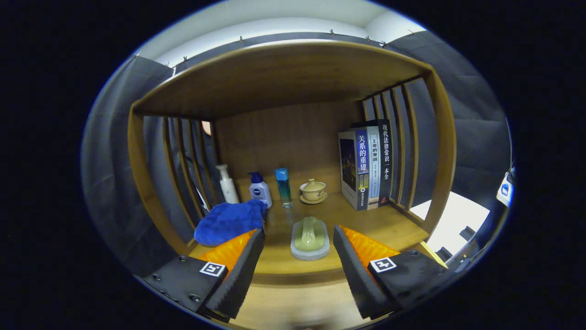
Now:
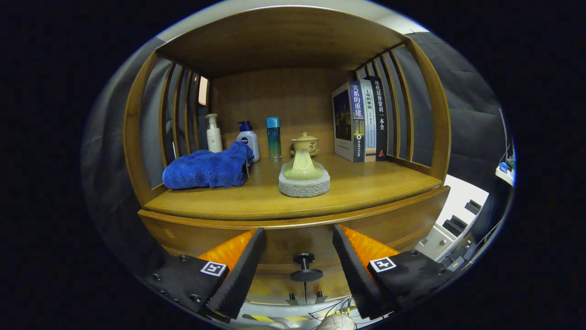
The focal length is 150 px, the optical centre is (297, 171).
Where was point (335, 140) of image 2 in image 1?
[342, 182]
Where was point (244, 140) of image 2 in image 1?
[256, 191]
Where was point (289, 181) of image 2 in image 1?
[298, 251]
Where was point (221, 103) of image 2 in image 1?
[228, 147]
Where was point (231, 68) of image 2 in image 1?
[231, 111]
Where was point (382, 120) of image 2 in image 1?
[386, 170]
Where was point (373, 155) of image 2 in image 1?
[376, 203]
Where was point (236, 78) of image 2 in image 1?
[239, 119]
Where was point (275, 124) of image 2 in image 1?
[284, 177]
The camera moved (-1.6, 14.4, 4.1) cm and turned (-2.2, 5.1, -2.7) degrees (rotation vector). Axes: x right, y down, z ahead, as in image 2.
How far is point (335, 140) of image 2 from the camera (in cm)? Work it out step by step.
In image 1: (342, 182)
Lens distortion: too large to triangulate
Depth ≈ 48.6 cm
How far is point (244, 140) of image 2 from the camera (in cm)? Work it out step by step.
In image 1: (256, 191)
Lens distortion: too large to triangulate
Depth ≈ 40.8 cm
